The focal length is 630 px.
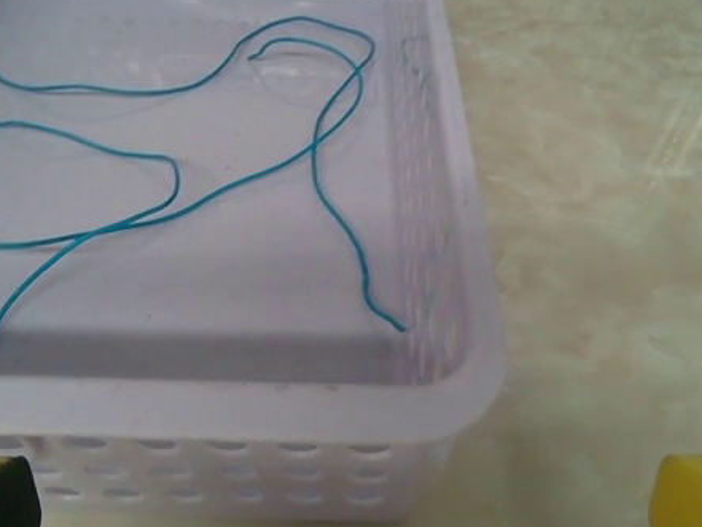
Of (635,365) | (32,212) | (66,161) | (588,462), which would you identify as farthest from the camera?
(66,161)

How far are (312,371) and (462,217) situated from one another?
8.7 cm

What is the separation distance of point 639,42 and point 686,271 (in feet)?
0.576

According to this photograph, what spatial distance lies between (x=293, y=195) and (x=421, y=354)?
0.362ft

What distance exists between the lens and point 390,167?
0.262 m

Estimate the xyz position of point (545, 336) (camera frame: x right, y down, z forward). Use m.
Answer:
(0.066, 0.025, 0.216)

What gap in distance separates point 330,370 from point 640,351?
0.345 feet

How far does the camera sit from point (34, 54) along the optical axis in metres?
0.322

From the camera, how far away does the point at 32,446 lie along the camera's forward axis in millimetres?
126

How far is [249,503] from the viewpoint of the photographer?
0.522 ft

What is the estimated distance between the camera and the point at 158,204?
0.821 ft

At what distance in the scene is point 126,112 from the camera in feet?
0.956

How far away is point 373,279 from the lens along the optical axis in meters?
0.226

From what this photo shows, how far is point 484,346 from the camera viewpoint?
0.113 m

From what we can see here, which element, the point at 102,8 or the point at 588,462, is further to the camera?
the point at 102,8

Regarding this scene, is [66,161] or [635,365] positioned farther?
[66,161]

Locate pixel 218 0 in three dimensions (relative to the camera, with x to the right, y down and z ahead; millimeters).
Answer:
(-78, -155, 364)

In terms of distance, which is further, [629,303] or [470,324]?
[629,303]

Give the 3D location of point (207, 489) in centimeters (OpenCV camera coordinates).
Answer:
(-3.4, 5.4, 15.0)

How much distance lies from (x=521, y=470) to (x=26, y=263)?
0.185 meters

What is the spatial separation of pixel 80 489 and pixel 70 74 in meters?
0.231

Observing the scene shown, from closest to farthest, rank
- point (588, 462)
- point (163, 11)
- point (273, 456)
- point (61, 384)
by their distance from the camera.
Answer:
point (61, 384) < point (273, 456) < point (588, 462) < point (163, 11)

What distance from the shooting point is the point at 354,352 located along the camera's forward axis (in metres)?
0.206
